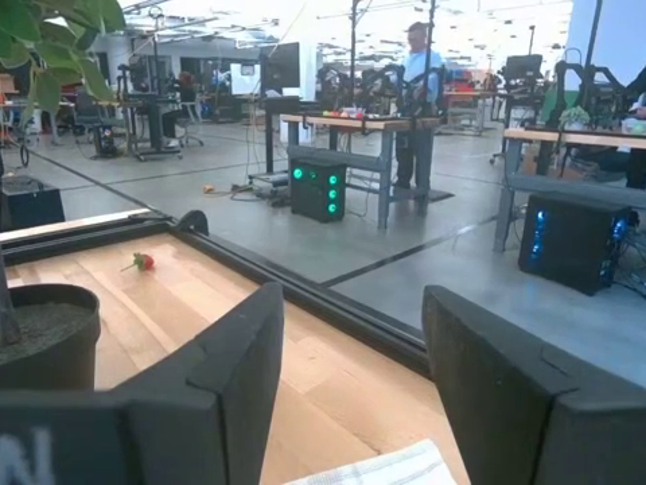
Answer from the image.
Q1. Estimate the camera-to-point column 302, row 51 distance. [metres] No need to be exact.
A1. Point column 302, row 51 sits about 3.7 m away.

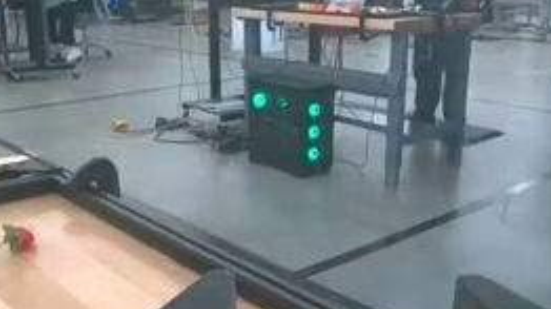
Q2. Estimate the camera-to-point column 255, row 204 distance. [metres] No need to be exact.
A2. Point column 255, row 204 sits about 2.9 m away.

